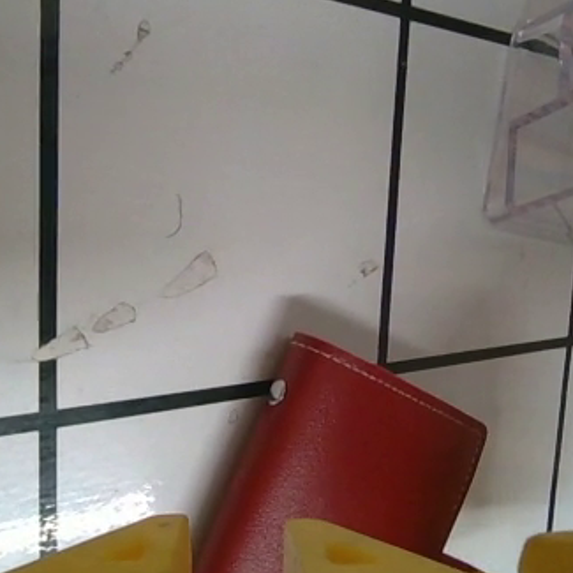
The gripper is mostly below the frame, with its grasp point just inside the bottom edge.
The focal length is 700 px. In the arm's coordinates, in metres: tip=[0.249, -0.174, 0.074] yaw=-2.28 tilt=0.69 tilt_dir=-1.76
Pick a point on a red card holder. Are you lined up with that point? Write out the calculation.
Red card holder: at (364, 469)
Spot straight below the gripper: (51, 422)
Error right in the picture ≈ 0.074 m
Error up in the picture ≈ -0.021 m
Picture right, in the arm's axes = (cos(yaw), sin(yaw)) = (cos(-2.28), sin(-2.28)) = (-0.651, -0.759)
Picture up, in the arm's axes = (-sin(yaw), cos(yaw)) = (0.759, -0.651)
Move = error right × picture right + error up × picture up = 0.074 × (-0.651, -0.759) + (-0.021) × (0.759, -0.651) = (-0.064, -0.042) m
New position = tip + move = (0.249, -0.174) + (-0.064, -0.042) = (0.185, -0.216) m
Distance to move = √((-0.064)² + (-0.042)²) = 0.077 m
Lined up (within 0.02 m)? 0.077 ≥ 0.02, so no
